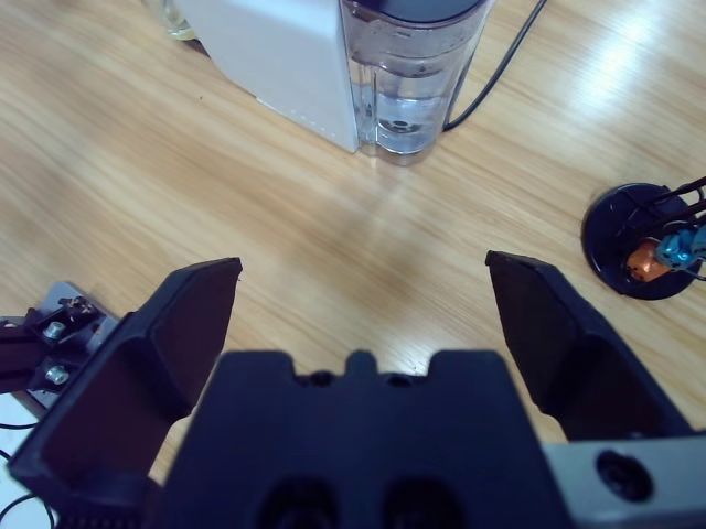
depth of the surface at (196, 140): 13.8in
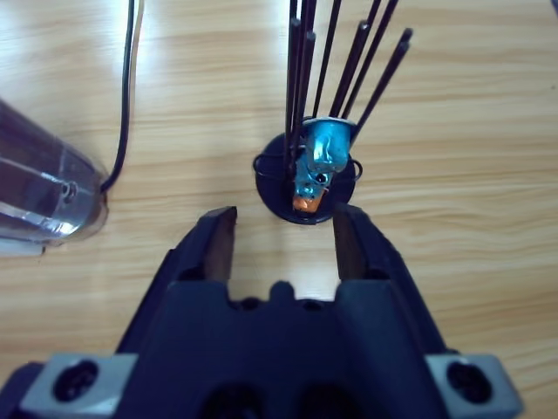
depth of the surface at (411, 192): 11.4in
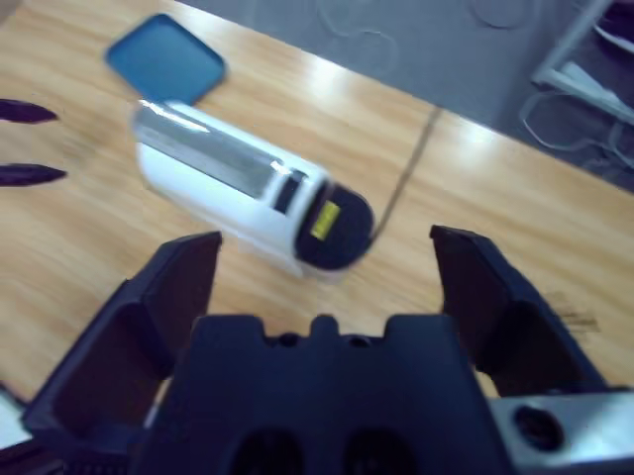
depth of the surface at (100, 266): 19.4in
